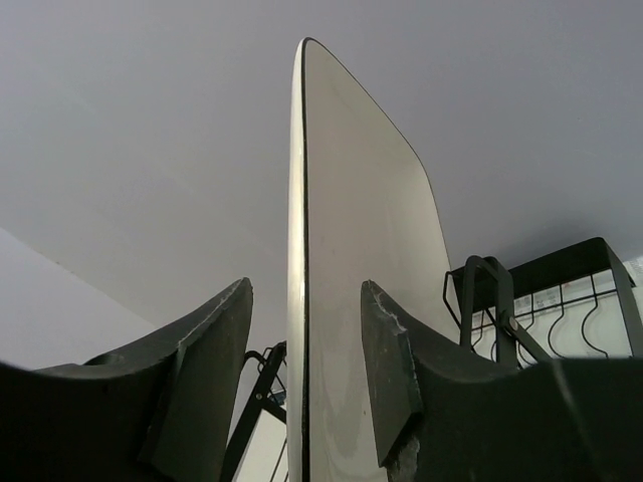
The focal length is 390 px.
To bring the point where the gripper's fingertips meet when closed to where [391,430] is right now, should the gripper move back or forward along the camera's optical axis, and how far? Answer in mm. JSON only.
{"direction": "back", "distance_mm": 60}

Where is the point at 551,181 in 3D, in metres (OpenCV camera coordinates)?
(0.247, -0.071, 0.420)

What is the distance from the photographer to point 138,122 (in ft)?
1.66

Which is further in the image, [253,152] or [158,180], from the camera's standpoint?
[158,180]

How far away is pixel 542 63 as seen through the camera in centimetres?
34.6

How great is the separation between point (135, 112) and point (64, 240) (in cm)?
34.5

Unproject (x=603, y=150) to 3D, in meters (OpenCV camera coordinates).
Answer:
(0.276, -0.095, 0.381)

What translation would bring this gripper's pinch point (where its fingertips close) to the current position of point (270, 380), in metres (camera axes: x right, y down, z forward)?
(-0.047, 0.122, 0.258)

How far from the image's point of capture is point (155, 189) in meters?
0.58

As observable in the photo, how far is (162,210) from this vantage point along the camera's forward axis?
60.0cm

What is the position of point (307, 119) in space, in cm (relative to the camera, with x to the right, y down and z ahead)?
(-0.7, -6.5, 20.2)

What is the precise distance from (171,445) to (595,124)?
438 mm

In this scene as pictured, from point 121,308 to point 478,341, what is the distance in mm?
677

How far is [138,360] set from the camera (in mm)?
73

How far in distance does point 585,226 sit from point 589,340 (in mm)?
128

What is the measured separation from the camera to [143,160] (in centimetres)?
54.4

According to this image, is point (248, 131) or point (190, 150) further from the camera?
point (190, 150)

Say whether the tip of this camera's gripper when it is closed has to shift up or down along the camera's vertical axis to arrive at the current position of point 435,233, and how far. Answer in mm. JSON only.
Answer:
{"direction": "up", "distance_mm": 27}

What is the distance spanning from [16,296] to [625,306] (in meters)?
0.90

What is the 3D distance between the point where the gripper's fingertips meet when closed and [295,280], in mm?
6

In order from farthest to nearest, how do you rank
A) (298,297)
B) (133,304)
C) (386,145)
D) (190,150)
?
(133,304) → (190,150) → (386,145) → (298,297)

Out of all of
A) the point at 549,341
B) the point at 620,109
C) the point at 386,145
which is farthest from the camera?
the point at 549,341

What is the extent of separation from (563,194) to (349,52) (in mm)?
276

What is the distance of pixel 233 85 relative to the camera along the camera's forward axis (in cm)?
44.2

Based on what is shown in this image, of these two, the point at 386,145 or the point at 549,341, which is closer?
the point at 386,145

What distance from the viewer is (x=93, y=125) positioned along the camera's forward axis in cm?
52.3

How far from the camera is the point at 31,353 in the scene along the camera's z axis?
67.1 centimetres
